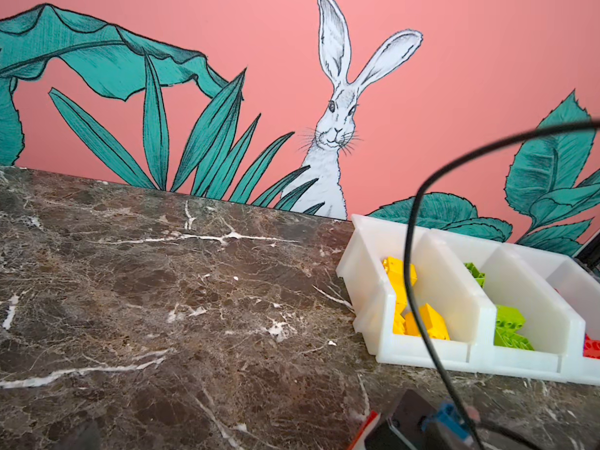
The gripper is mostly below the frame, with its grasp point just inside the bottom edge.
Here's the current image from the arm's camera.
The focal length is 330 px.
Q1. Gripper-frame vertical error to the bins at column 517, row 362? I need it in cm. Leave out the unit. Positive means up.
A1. -18.1

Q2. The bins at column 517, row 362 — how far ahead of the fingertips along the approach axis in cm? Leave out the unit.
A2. 21.3

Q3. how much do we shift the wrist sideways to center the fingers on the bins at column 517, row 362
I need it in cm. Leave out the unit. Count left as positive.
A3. -29.2

